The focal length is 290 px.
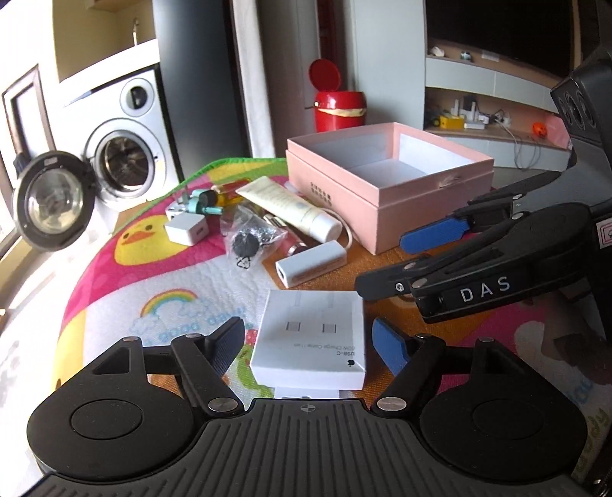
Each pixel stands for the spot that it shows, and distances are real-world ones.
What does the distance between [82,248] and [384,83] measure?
2089 mm

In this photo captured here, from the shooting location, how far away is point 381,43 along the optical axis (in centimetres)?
129.0

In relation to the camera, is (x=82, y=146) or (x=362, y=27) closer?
(x=82, y=146)

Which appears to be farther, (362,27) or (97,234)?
(97,234)

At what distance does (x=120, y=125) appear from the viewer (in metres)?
1.05

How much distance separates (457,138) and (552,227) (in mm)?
1998

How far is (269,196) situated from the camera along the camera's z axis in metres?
0.31

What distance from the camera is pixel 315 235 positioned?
0.898ft

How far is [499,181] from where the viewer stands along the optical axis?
165.7 centimetres

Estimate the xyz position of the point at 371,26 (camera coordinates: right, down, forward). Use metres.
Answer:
(0.373, -1.284, 1.229)

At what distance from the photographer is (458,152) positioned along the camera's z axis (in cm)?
33.9

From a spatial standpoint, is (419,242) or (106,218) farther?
(106,218)

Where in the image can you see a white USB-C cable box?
(312, 337)

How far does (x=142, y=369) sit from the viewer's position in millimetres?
69

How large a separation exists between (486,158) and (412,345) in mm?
308

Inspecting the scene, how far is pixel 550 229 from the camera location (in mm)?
90

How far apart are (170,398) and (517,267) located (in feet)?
0.39

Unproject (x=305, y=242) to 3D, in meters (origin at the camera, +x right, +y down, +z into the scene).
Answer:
(-0.001, -0.009, 0.282)
